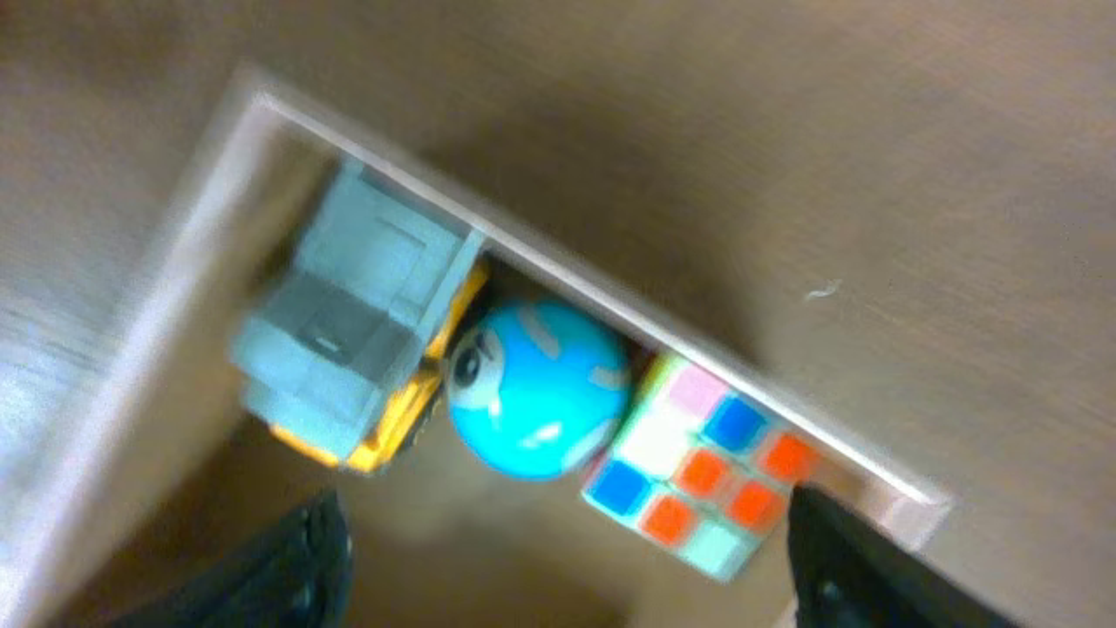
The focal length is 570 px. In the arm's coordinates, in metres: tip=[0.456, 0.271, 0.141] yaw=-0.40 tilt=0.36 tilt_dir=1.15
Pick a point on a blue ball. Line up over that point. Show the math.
Blue ball: at (541, 382)
Going straight down, the gripper lands at: (552, 408)
Error right in the picture ≈ -0.004 m
Error up in the picture ≈ 0.008 m
Picture right, in the arm's axes = (cos(yaw), sin(yaw)) = (cos(-0.40), sin(-0.40)) = (0.921, -0.389)
Picture up, in the arm's axes = (-sin(yaw), cos(yaw)) = (0.389, 0.921)
Move = error right × picture right + error up × picture up = -0.004 × (0.921, -0.389) + 0.008 × (0.389, 0.921) = (-0.001, 0.009) m
New position = tip + move = (0.456, 0.271) + (-0.001, 0.009) = (0.455, 0.280) m
Length of the move = √((-0.001)² + 0.009²) = 0.009 m
Lined up to begin with (within 0.02 m)? 0.009 < 0.02, so yes
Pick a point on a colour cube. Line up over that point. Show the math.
Colour cube: at (703, 464)
Going straight down, the gripper lands at: (552, 408)
Error right in the picture ≈ 0.048 m
Error up in the picture ≈ -0.020 m
Picture right, in the arm's axes = (cos(yaw), sin(yaw)) = (cos(-0.40), sin(-0.40)) = (0.921, -0.389)
Picture up, in the arm's axes = (-sin(yaw), cos(yaw)) = (0.389, 0.921)
Move = error right × picture right + error up × picture up = 0.048 × (0.921, -0.389) + (-0.020) × (0.389, 0.921) = (0.036, -0.037) m
New position = tip + move = (0.456, 0.271) + (0.036, -0.037) = (0.492, 0.234) m
Length of the move = √(0.036² + (-0.037)²) = 0.052 m
Lined up to begin with (within 0.02 m)? 0.052 ≥ 0.02, so no
